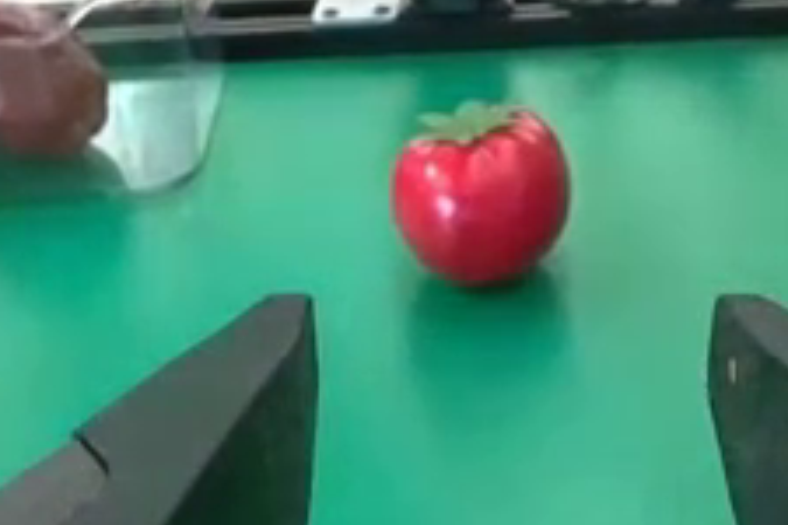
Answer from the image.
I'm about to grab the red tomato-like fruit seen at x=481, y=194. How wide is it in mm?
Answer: 65
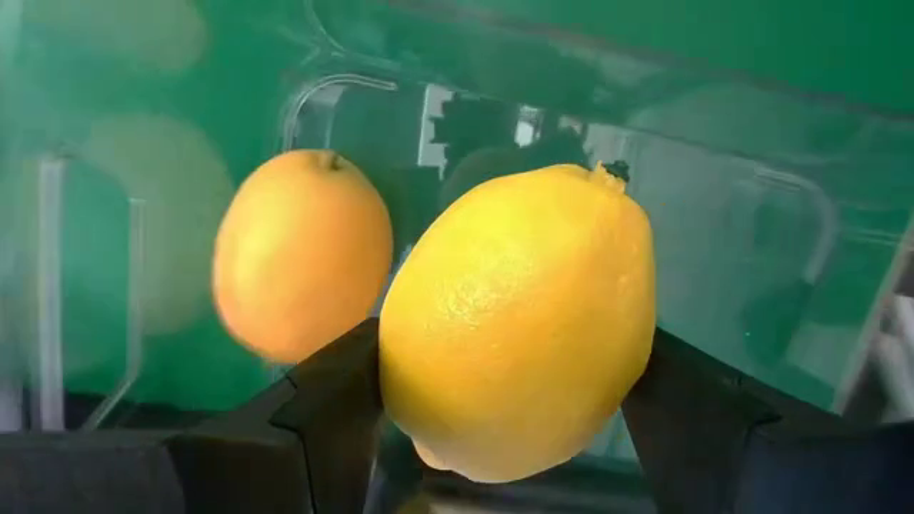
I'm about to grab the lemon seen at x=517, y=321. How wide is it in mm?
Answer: 51
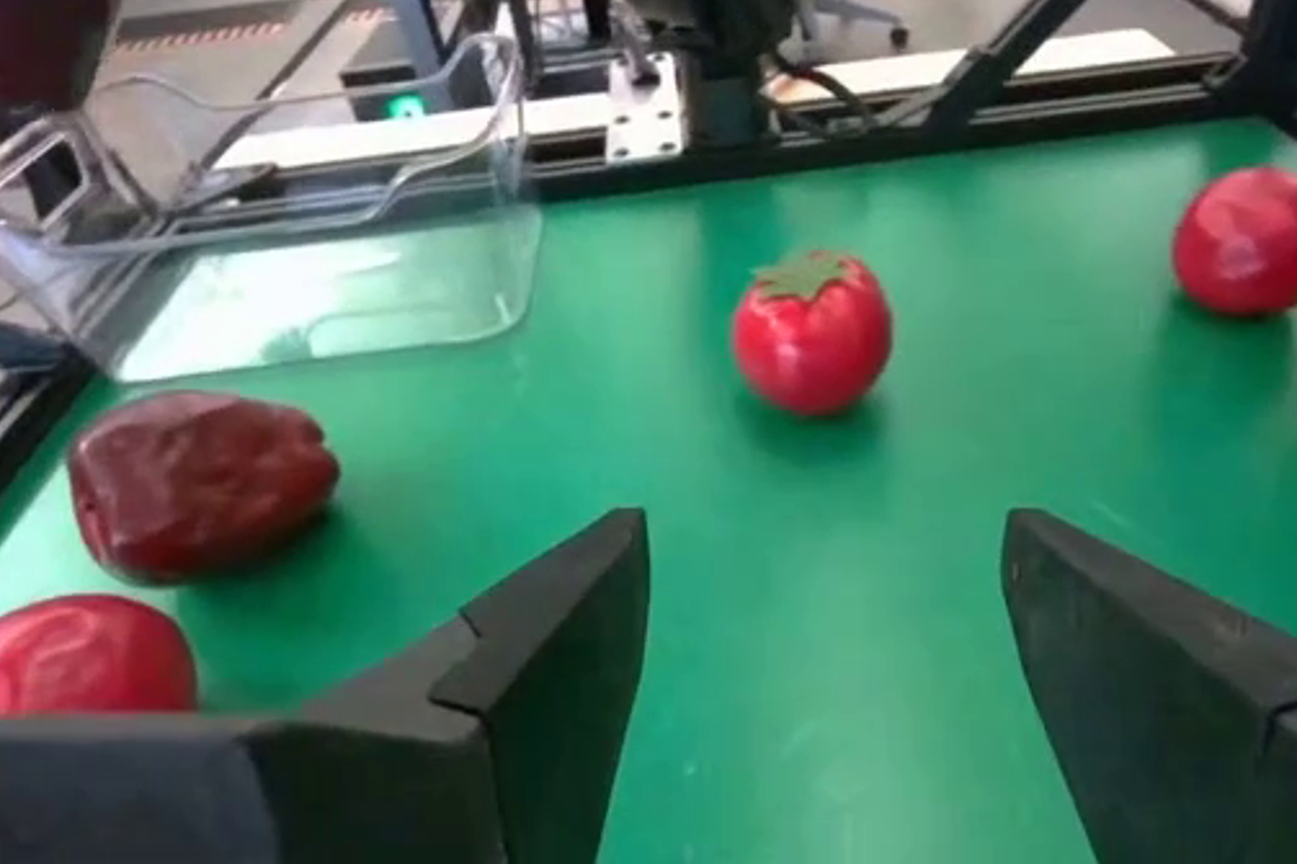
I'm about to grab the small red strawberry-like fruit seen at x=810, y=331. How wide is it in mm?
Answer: 65
